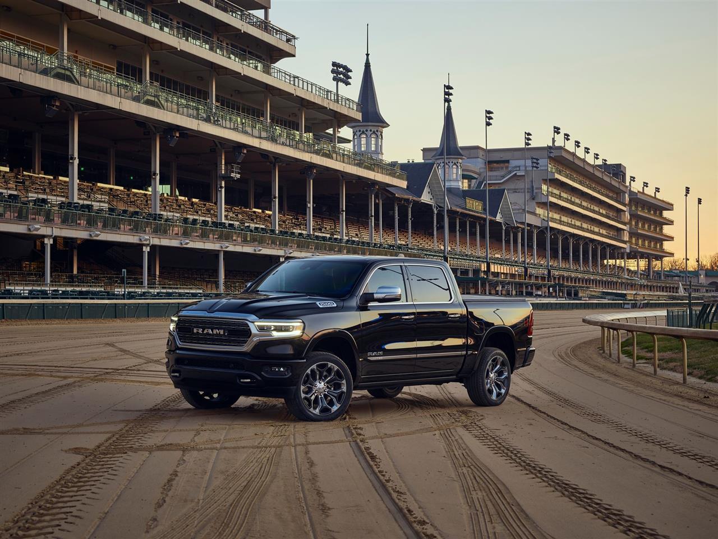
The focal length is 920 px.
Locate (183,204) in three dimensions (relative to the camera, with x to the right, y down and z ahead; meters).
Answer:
(-9.79, -3.65, 51.62)

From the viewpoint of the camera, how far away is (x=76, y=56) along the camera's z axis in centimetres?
4416

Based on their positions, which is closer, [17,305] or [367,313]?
[367,313]

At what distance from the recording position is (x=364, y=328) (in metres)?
10.5

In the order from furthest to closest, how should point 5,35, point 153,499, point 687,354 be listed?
point 5,35, point 687,354, point 153,499

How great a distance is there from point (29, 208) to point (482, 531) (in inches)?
1324

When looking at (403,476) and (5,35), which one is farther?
(5,35)

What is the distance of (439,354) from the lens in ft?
37.7

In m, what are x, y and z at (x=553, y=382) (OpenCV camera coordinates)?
(3.45, 2.00, 16.42)

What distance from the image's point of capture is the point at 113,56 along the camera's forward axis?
48.2m

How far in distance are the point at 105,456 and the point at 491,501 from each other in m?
3.30

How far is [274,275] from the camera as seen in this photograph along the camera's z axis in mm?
11453

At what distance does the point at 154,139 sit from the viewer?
4669 centimetres

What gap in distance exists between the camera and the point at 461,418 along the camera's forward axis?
35.9 feet

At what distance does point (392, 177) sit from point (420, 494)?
6397 cm

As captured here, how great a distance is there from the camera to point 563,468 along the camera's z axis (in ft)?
25.6

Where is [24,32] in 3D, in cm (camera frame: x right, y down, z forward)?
(-1540, -1088, 4253)

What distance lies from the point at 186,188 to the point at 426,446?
5659 cm

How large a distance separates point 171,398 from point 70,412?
5.70ft

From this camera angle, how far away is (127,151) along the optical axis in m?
55.3

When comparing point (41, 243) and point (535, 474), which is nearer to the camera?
point (535, 474)

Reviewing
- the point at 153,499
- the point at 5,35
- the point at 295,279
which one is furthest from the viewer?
the point at 5,35

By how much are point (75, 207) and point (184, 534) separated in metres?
35.6
